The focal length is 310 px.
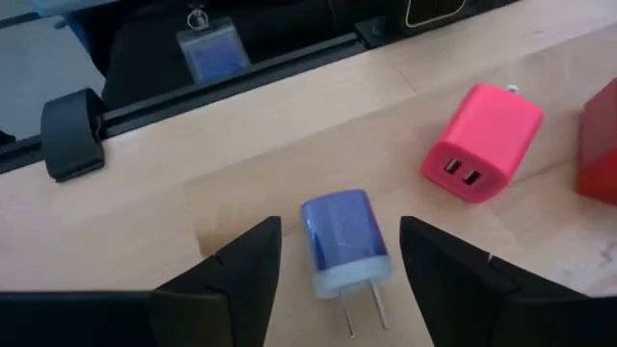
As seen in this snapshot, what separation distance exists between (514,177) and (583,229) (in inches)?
1.37

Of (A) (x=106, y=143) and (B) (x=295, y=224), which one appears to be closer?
(B) (x=295, y=224)

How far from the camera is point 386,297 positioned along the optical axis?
0.13 m

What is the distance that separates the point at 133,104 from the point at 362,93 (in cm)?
13.0

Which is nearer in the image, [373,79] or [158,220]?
[158,220]

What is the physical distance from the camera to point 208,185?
153 millimetres

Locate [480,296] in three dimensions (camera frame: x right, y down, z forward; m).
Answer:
(0.034, 0.024, 0.063)

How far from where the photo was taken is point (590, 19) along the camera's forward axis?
202 mm

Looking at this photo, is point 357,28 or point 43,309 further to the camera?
point 357,28

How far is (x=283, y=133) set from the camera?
6.53 inches

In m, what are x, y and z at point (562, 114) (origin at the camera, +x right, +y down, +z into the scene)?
(0.136, -0.033, 0.168)

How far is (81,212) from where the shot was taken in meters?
0.15

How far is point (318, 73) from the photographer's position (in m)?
0.18

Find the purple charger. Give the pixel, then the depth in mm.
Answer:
(343,236), 112 mm

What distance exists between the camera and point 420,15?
18.4 cm

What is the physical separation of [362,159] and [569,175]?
10.0cm

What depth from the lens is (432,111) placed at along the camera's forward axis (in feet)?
0.56

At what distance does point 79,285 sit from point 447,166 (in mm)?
165
